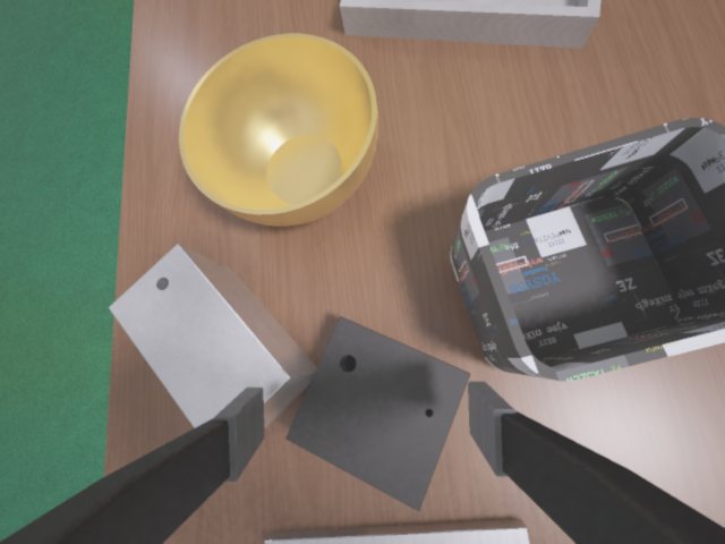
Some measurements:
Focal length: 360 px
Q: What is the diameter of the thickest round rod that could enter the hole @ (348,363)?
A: 0.4 in
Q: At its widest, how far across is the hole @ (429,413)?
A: 0.2 in
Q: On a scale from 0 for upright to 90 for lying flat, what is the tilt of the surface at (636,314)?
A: 90 deg
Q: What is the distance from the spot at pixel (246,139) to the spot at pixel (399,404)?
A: 8.3 in
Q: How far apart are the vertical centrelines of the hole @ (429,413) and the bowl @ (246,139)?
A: 7.3 in
